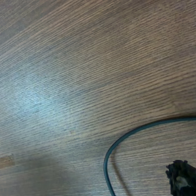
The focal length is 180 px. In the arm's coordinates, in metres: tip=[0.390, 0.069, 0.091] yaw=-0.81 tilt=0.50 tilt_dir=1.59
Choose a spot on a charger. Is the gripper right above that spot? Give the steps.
Charger: at (126, 134)
Going straight down, the gripper lands at: (120, 125)
Error right in the image ≈ 0.007 m
Error up in the image ≈ -0.008 m
Image right, in the arm's axes = (cos(yaw), sin(yaw)) = (cos(-0.81), sin(-0.81)) = (0.689, -0.724)
Image up, in the arm's axes = (-sin(yaw), cos(yaw)) = (0.724, 0.689)
Move = error right × image right + error up × image up = 0.007 × (0.689, -0.724) + (-0.008) × (0.724, 0.689) = (-0.001, -0.011) m
Target = tip + move = (0.390, 0.069) + (-0.001, -0.011) = (0.389, 0.058) m
Distance to move = √((-0.001)² + (-0.011)²) = 0.011 m
Lined up (within 0.02 m)? 0.011 < 0.02, so yes
